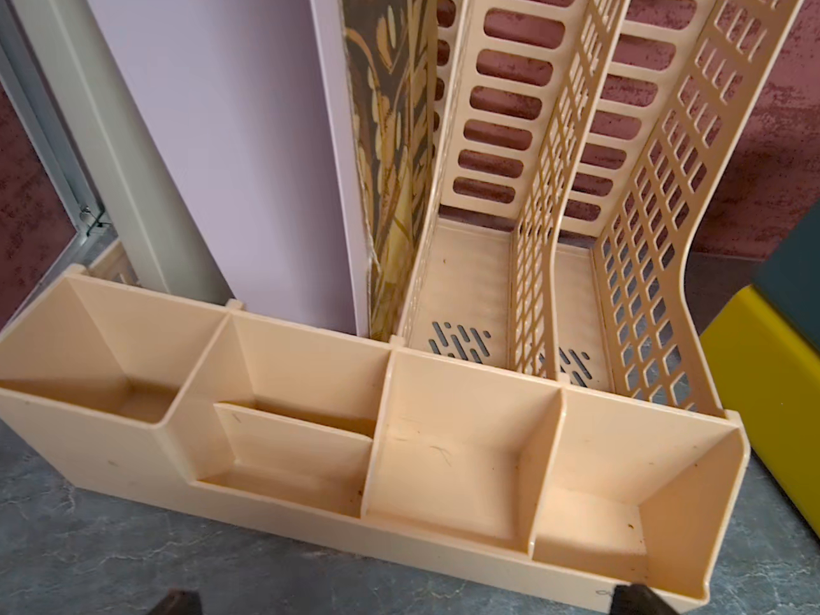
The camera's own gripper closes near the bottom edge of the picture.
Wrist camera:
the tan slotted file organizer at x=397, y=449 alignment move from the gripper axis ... Left: 5 millimeters and down: 59 millimeters.
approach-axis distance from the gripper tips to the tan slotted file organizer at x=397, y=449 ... 130 millimeters.
